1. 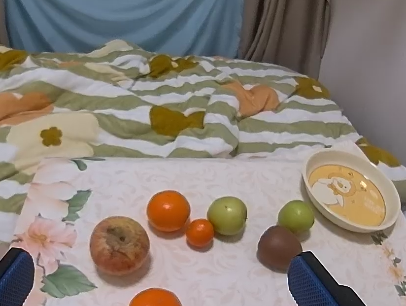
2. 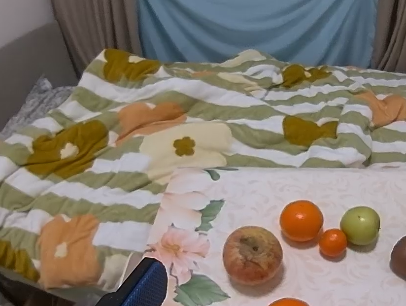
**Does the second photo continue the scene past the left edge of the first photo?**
yes

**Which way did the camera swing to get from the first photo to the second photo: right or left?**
left

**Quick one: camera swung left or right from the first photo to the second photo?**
left

